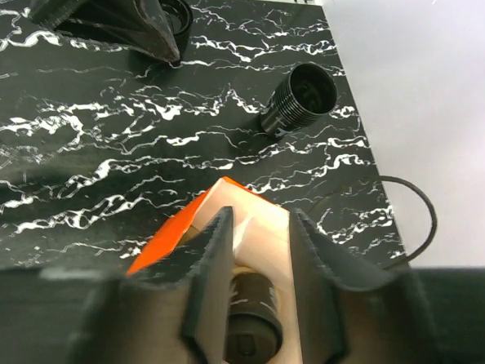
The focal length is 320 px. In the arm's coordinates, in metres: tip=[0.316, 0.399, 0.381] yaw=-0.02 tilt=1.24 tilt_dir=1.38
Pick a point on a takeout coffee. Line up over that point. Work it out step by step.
Takeout coffee: pixel (255, 316)
Going straight down, the gripper lands at: (155, 260)
Gap right in the image ≈ 0.101 m
Gap up in the image ≈ -0.069 m
Image right, in the arm's axes = (cos(yaw), sin(yaw)) = (cos(-0.02), sin(-0.02)) = (1.000, -0.020)
Image up, in the arm's axes = (-sin(yaw), cos(yaw)) = (0.020, 1.000)
Move = gap right × image right + gap up × image up = 0.101 × (1.000, -0.020) + (-0.069) × (0.020, 1.000) = (0.100, -0.071) m
Goal = tip + move = (0.316, 0.399) + (0.100, -0.071) = (0.416, 0.328) m
Distance to move = √(0.100² + (-0.071)²) = 0.123 m
Lined up already (within 0.02 m)? 0.123 ≥ 0.02, so no
